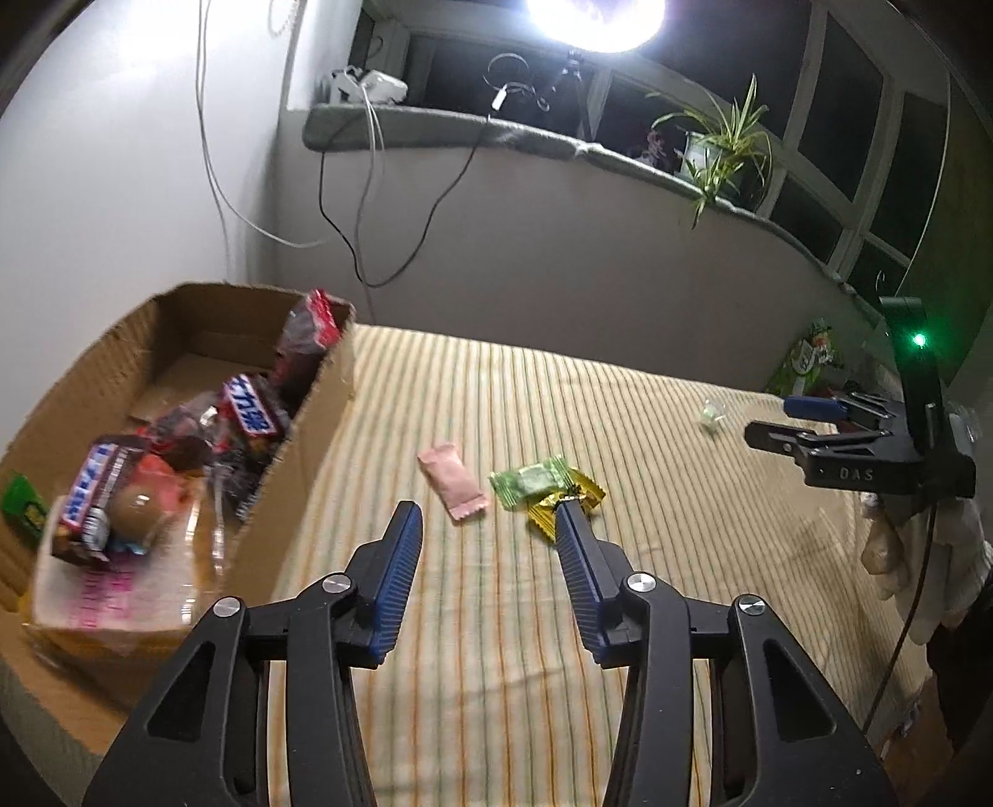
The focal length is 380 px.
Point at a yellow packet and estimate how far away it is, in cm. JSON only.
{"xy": [591, 494], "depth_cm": 21.9}
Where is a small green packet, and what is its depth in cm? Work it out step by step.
Pixel: (546, 477)
Opposite edges: (494, 492), (569, 473)
Apparent size = √((569 − 494)² + (492 − 473)²) = 77 px
Real size ≈ 4.8 cm
Depth = focal length × real size ÷ apparent size = 380 × 4.8 ÷ 77 = 23.7 cm
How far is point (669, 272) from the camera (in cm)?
62.8
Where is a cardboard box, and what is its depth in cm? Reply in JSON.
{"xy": [194, 334], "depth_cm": 22.9}
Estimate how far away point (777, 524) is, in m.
0.238
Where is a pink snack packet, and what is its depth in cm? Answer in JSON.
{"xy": [460, 491], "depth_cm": 20.8}
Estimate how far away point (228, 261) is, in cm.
40.2
